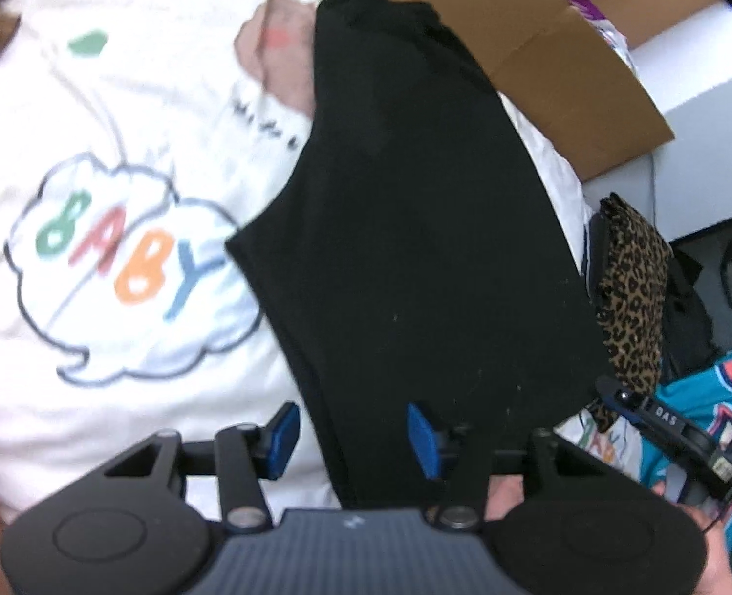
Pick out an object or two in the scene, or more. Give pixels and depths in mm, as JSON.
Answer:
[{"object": "black garment", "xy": [421, 235], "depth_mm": 275}, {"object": "printed sheet", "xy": [113, 253], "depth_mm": 165}]

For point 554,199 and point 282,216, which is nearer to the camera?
point 282,216

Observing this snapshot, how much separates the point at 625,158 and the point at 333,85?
0.488 m

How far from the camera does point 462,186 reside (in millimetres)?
308

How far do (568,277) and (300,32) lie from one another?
0.362 m

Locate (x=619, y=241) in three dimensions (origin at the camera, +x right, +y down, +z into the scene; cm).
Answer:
(30.7, -7.2, 36.1)

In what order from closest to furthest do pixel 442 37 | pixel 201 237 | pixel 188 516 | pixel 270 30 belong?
pixel 188 516, pixel 201 237, pixel 270 30, pixel 442 37

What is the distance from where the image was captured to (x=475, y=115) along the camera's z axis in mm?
344

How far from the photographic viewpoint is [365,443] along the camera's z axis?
207 millimetres

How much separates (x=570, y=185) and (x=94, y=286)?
497 mm

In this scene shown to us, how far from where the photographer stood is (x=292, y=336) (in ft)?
0.652

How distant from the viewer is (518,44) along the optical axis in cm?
39.8

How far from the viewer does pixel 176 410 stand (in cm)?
15.8

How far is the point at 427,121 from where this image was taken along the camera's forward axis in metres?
0.304

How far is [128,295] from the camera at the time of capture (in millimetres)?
165

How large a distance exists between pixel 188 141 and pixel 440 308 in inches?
8.37

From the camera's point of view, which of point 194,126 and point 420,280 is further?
point 420,280

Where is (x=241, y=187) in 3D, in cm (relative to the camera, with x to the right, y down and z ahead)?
(-7.7, -7.0, 21.1)
